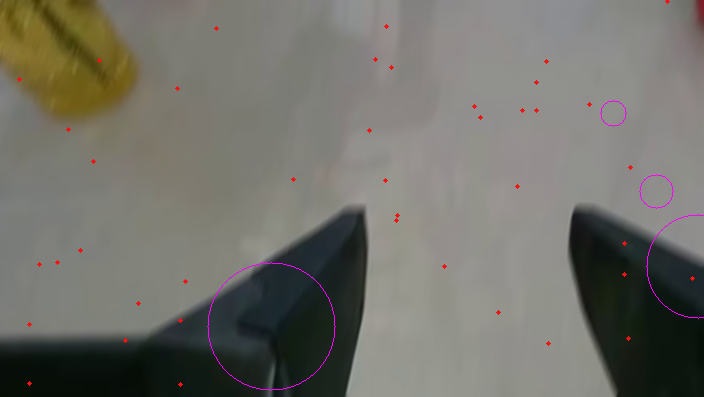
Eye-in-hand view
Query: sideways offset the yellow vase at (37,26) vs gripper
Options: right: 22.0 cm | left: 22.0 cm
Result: left: 22.0 cm
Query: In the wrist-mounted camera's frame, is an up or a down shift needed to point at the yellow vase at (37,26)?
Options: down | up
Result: up
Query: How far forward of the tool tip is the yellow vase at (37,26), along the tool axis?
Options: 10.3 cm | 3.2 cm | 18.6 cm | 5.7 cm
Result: 18.6 cm
